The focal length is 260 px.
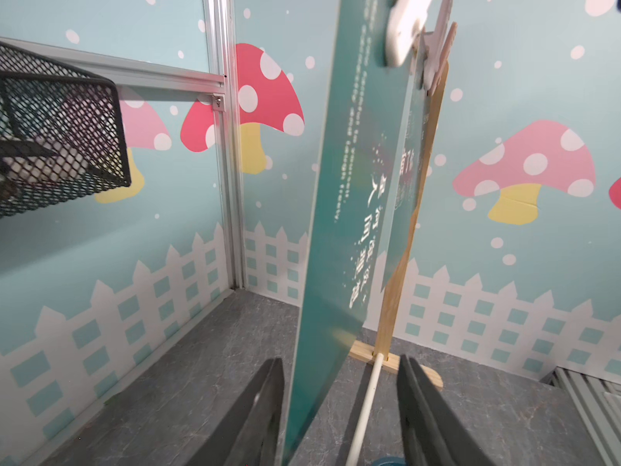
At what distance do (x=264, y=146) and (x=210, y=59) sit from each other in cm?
17.2

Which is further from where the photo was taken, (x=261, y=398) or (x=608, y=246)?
(x=608, y=246)

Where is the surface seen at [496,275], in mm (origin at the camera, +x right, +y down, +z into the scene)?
(350, 75, 453)

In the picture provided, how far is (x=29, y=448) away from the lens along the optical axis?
0.38m

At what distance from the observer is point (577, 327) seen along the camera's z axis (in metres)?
0.43

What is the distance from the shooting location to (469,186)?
42.0 centimetres

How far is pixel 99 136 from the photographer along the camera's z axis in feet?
0.75

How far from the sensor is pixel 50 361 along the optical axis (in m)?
0.39

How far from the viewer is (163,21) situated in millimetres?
421

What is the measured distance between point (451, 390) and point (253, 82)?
642 mm

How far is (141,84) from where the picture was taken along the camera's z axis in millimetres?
389

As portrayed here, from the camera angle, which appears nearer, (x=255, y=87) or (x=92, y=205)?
(x=92, y=205)

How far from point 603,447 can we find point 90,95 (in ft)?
2.41

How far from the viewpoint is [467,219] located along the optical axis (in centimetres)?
44.0

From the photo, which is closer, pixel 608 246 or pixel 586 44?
pixel 586 44

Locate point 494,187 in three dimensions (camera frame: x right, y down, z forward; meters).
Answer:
(0.311, -0.072, 0.405)

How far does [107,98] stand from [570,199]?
1.931ft
